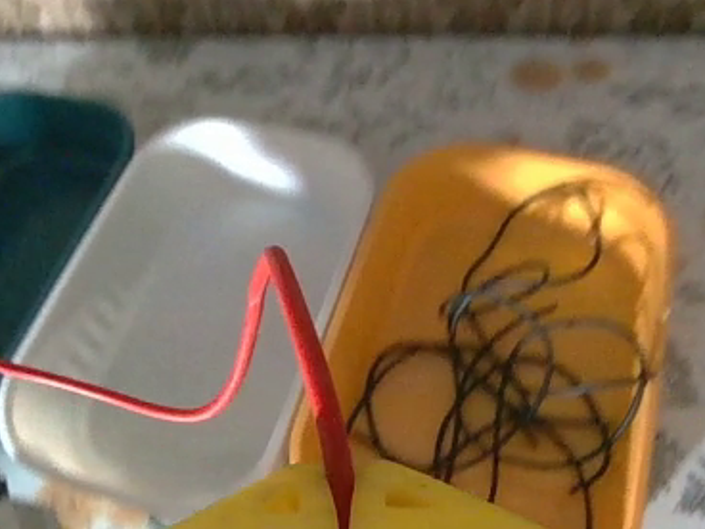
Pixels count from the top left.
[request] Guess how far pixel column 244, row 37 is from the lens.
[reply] 64.7 centimeters
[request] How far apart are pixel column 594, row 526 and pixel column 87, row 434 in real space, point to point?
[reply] 28.9 centimeters
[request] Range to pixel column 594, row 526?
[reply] 38.4 centimeters
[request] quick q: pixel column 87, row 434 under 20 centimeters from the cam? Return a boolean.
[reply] false
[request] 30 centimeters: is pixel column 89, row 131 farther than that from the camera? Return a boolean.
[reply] true
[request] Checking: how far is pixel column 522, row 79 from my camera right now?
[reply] 56.6 centimeters
